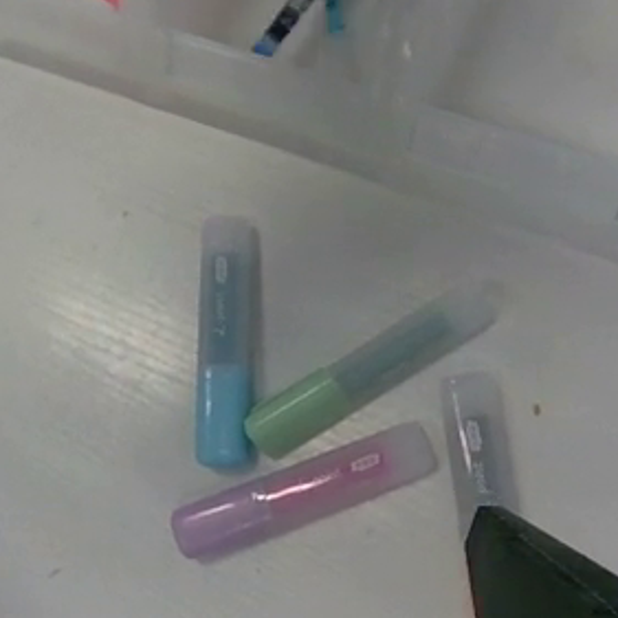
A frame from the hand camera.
is the blue marker @ (229, 238) thinner than 1.5 cm across
Return a boolean. False
Quick question, how long is the blue marker @ (229, 238) in cm? Leave out the unit. 11.9
Q: distance between the white translucent tray @ (533, 69) and the blue marker @ (229, 238) in cm? Leave out the unit. 15.8
